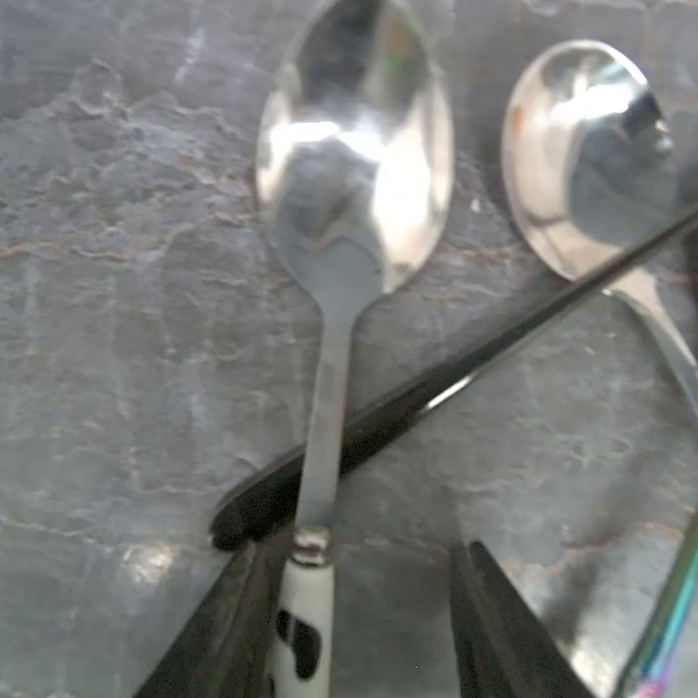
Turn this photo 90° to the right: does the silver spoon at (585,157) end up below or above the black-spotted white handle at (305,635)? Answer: Below
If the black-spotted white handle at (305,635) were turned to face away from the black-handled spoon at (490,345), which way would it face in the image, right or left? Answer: Left
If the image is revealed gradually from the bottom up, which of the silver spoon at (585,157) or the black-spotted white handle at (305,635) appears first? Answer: The black-spotted white handle
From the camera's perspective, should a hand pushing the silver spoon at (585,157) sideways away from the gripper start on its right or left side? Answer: Left
